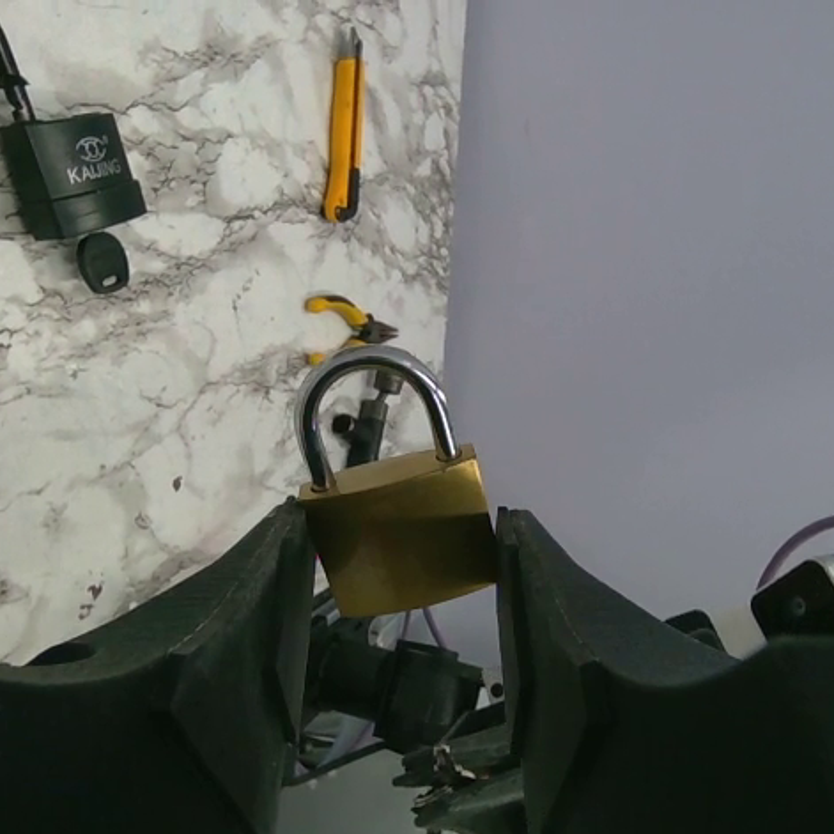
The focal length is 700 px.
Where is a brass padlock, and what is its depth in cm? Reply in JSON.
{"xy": [402, 535], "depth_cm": 14.3}
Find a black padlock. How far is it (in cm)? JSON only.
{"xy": [68, 167], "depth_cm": 30.0}
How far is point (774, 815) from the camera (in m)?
0.039
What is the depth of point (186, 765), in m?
0.074
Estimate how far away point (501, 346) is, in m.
0.835
